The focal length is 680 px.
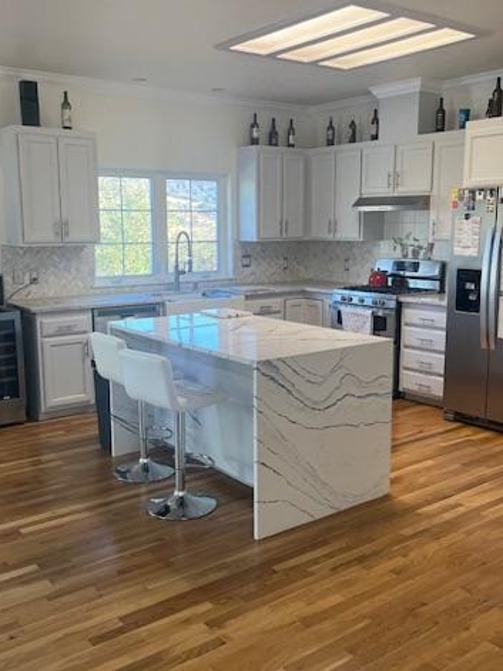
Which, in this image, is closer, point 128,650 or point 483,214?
point 128,650

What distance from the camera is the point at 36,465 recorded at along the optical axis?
180 inches

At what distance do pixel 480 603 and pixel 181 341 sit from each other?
6.45ft

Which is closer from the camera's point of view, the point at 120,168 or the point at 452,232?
the point at 452,232

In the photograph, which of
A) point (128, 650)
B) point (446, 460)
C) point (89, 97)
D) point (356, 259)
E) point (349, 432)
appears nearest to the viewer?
point (128, 650)

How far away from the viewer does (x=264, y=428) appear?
3.37 metres

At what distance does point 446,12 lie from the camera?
3973 millimetres

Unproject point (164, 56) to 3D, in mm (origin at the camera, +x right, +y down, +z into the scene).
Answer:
(-647, -2080, 5098)

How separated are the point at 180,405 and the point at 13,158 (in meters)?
3.06

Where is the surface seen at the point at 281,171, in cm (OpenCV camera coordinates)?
(31, -170, 711)

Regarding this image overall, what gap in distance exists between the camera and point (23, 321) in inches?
217

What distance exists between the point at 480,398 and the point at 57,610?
3.56 meters

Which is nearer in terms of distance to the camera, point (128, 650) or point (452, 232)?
point (128, 650)

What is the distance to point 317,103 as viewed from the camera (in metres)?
7.27

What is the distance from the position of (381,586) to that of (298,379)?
1046 millimetres

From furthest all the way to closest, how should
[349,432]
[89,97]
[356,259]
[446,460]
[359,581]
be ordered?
[356,259]
[89,97]
[446,460]
[349,432]
[359,581]

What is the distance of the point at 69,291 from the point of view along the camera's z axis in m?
6.13

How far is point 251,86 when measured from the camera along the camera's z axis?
6.25m

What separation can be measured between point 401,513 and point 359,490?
0.84ft

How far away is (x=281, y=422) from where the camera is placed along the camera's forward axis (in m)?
3.43

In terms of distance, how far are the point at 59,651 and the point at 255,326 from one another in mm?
2205

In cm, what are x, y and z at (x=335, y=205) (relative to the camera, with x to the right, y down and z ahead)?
(87, -134, 706)

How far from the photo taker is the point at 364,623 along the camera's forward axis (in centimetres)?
275
